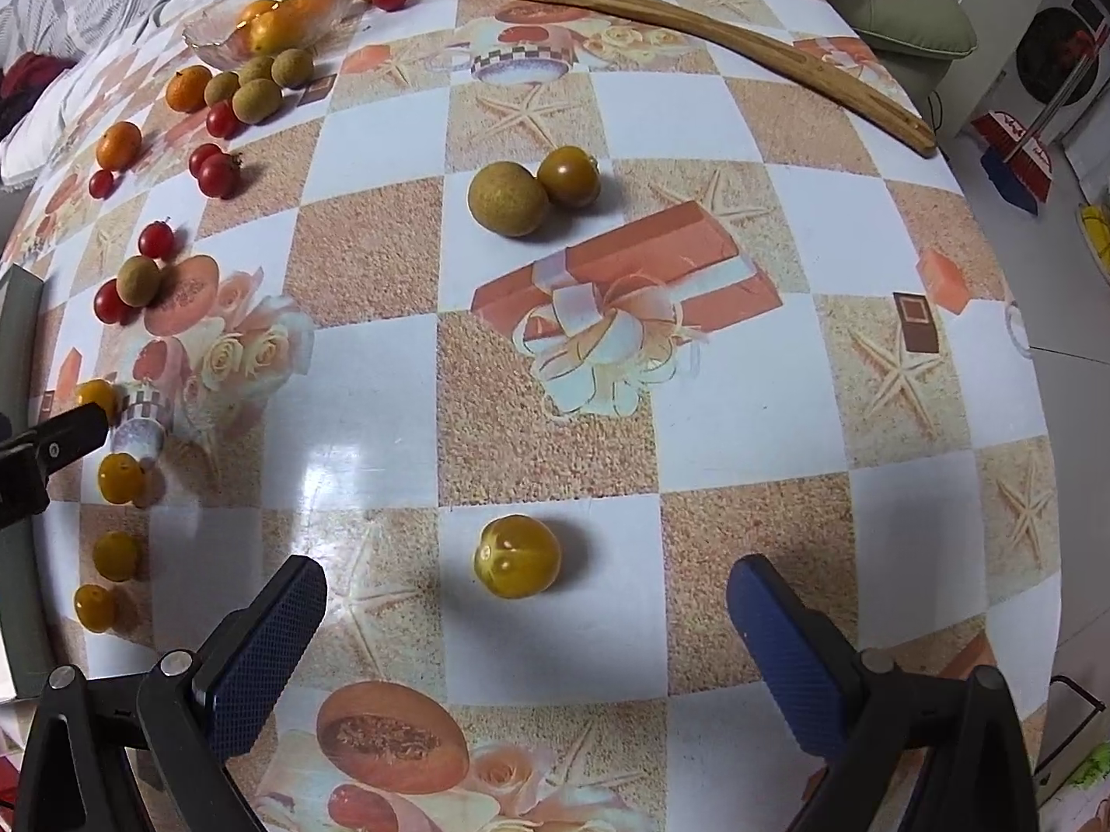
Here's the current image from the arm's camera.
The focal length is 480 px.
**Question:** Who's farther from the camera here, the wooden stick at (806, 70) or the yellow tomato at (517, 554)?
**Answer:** wooden stick

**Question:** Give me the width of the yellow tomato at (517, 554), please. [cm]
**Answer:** 2.2

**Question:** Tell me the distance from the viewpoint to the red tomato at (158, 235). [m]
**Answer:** 0.171

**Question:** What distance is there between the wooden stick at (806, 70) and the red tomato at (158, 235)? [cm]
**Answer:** 33.4

